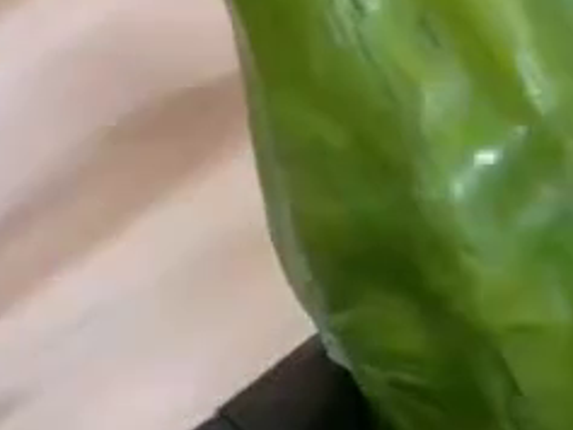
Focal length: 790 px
Looking at this photo, what's the depth of the spot at [291, 117]? Report lengths in centimeters.
Answer:
Roughly 7.8 cm from the viewpoint.
Along the viewing direction, how far away is the spot at [460, 368]? Report lengths in centimeters.
Answer:
I'd say 7.7 cm.
Of the spot at [221, 22] and the spot at [421, 271], which has the smaller depth?
Answer:
The spot at [421, 271] is nearer.
How big is the depth gap between the spot at [95, 361] and the spot at [441, 356]? Report lengths in centimeters.
Answer:
13.5 cm farther.
Tell me how far it is between the spot at [421, 271] and the spot at [221, 22]. Report lengths in centimeters.
Answer:
Roughly 13.7 cm.
